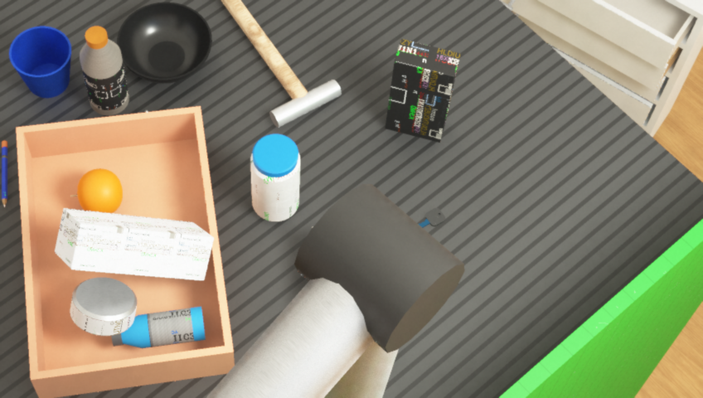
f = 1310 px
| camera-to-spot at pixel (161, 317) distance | 1.76 m |
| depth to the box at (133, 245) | 1.72 m |
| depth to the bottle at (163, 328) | 1.75 m |
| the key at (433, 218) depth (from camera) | 1.90 m |
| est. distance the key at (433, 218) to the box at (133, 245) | 0.44 m |
